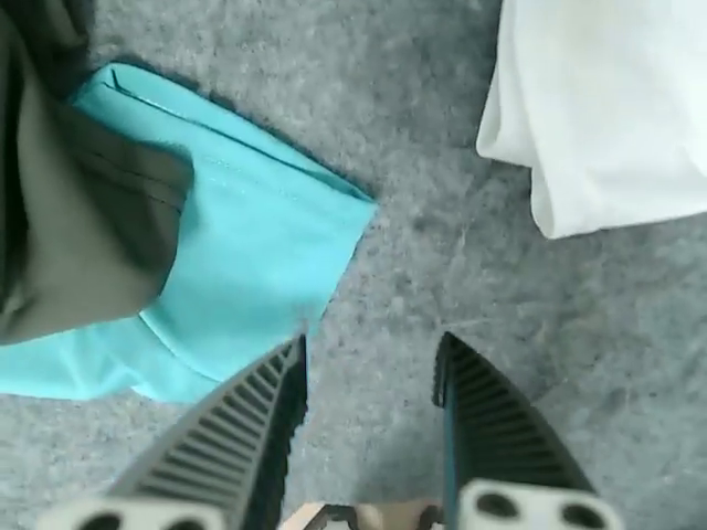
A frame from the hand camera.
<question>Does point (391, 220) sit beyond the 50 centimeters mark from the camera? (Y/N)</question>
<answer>N</answer>
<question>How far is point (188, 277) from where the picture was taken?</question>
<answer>19.7 centimeters</answer>
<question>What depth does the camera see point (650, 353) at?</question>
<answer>23.1 centimeters</answer>
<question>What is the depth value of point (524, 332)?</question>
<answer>22.4 centimeters</answer>
